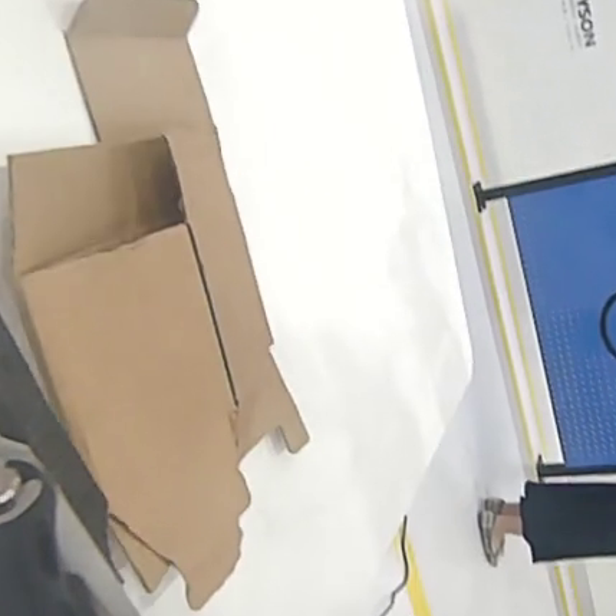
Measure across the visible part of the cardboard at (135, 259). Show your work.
True size ≈ 22.7 cm
Endpoints: (74, 19), (219, 585)
Size in the image = √((219 − 74)² + (585 − 19)²) = 584 px
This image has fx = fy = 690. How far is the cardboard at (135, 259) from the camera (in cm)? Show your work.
Distance = focal length × true size / size in the image = 690 × 22.7 / 584 = 26.8 cm
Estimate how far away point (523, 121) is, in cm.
304.5
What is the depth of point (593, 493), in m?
2.35
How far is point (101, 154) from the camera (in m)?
0.26
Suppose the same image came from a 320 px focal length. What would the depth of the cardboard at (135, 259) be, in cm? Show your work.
Distance = focal length × true size / size in the image = 320 × 22.7 / 584 = 12.4 cm
